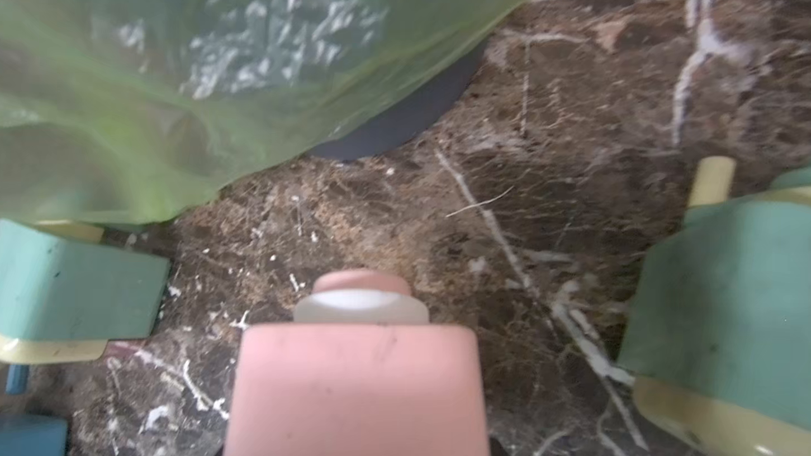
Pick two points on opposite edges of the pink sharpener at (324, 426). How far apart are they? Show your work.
True size ≈ 4.9 cm
Edges: (228, 426), (486, 426)
Apparent size = 486 - 228 = 258 px
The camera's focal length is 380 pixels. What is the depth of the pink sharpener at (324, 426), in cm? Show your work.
Distance from the camera = focal length · true size / apparent size = 380 · 4.9 / 258 = 7.2 cm
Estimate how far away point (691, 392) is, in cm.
9.8
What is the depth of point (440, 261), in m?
0.196
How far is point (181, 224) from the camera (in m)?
0.258
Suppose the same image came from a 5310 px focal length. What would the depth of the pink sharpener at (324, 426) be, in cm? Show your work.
Distance from the camera = focal length · true size / apparent size = 5310 · 4.9 / 258 = 100.8 cm
